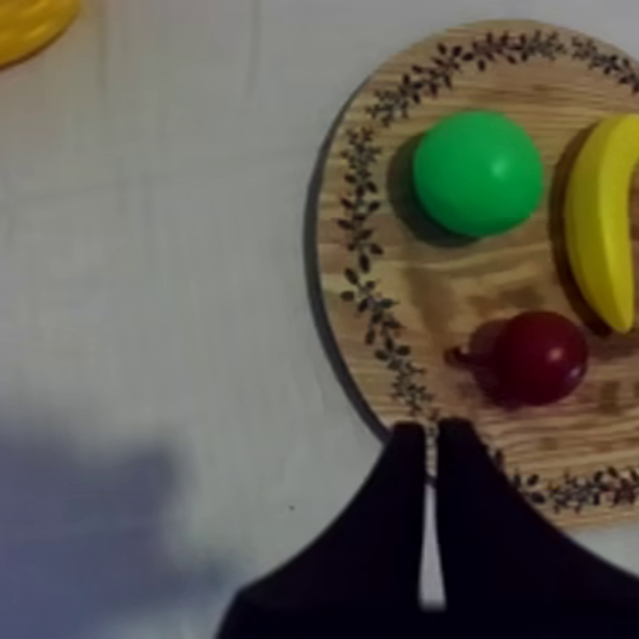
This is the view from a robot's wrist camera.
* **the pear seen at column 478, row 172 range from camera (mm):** 332
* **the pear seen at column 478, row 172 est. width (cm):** 7
